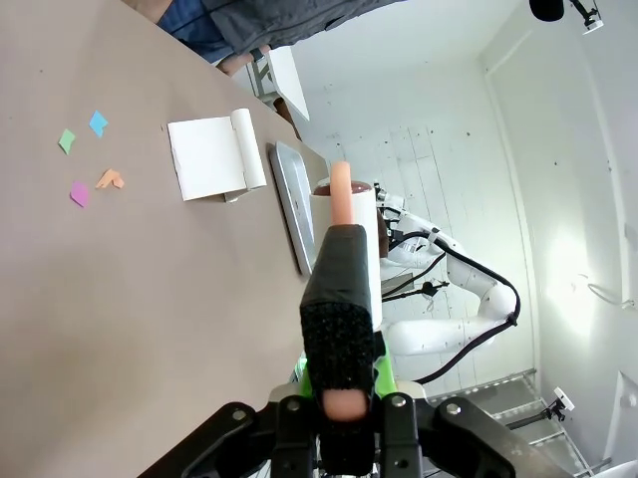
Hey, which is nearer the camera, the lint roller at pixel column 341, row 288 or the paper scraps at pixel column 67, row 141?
the lint roller
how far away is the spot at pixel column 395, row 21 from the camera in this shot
268.4 cm
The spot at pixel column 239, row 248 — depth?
55.8 cm
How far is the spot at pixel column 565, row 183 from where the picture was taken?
247.5 cm
